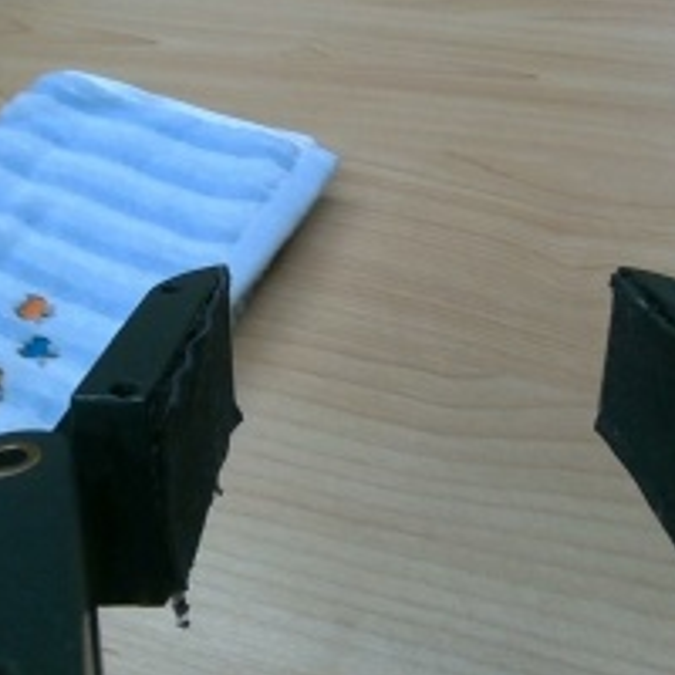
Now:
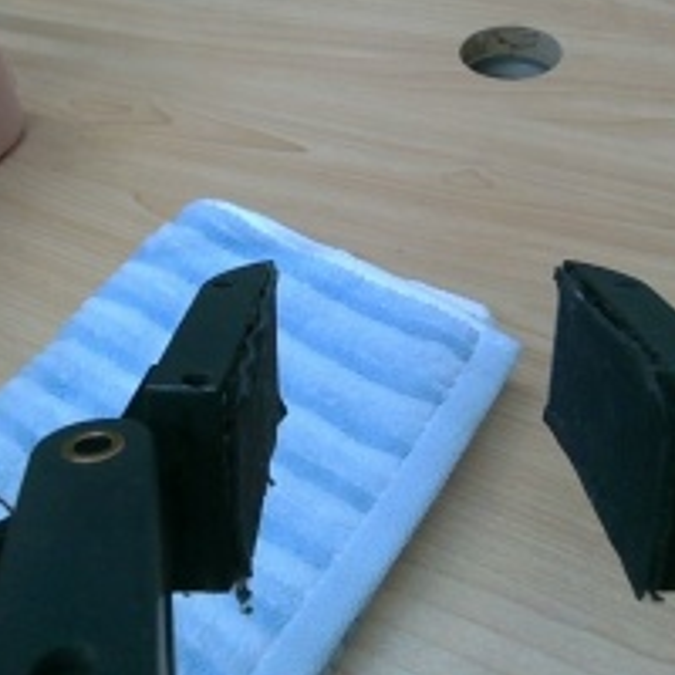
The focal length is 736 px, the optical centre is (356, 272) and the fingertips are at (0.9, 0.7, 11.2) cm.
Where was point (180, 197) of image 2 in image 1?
[34, 74]
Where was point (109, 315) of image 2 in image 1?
out of view
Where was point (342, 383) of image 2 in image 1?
[181, 199]
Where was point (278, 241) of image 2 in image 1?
[123, 97]
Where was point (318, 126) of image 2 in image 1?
[169, 23]
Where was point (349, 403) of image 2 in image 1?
[187, 214]
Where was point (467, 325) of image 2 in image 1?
[291, 143]
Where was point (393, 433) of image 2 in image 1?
[224, 228]
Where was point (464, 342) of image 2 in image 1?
[286, 155]
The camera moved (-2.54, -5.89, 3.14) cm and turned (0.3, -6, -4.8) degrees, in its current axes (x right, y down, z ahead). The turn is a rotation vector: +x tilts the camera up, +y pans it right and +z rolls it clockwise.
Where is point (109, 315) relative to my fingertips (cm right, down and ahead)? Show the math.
Match in image 1: out of view, so can't triangulate
Depth ~ 23.8 cm
Right of the camera = (x - centre x) * depth / focal length = (109 - 356) * 23.8 / 736 = -8.0 cm
Down from the camera = (y - centre y) * depth / focal length = (315 - 272) * 23.8 / 736 = 1.4 cm
From the fingertips = (right, down, depth) - fingertips = (-8.0, 1.4, 23.8) - (0.9, 0.7, 11.2) = (-8.9, 0.7, 12.6) cm
Would closing now pinch that exact spot? no
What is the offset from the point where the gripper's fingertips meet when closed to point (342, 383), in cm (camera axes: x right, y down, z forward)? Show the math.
Match in image 1: (181, 199)
Lens distortion: small
Corrected for the turn = (181, 199) rotated by (-0.3, 6, 4.8) degrees = (267, 193)
Shift in y = 193 - 383 = -190 px
Pixels from centre = 193 - 272 = -79 px
Depth = (focal length * move down - pixels from centre * move ahead) / shift = (736 * (-5.89) - (-79) * 3.14) / (-190) = (-4335.04 - (-248.06)) / (-190) = -4086.98 / (-190) = 21.5 cm
Right of the camera = (x - centre x) * depth / focal length = (342 - 356) * 21.5 / 736 = -0.4 cm
Down from the camera = (y - centre y) * depth / focal length = (383 - 272) * 21.5 / 736 = 3.2 cm
From the fingertips = (right, down, depth) - fingertips = (-0.4, 3.2, 21.5) - (0.9, 0.7, 11.2) = (-1.3, 2.5, 10.3) cm
Would closing now pinch that exact spot? no
